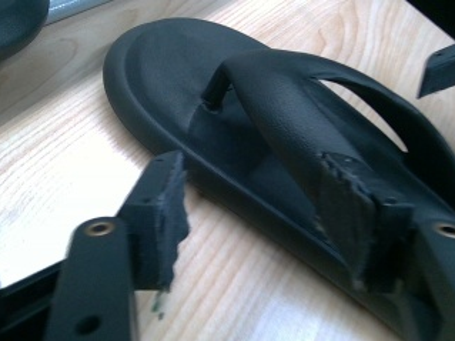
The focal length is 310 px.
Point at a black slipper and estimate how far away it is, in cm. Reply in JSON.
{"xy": [224, 99], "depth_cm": 15.9}
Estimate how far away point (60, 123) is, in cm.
14.8
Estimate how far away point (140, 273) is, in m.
0.076
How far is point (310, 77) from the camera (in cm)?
12.1
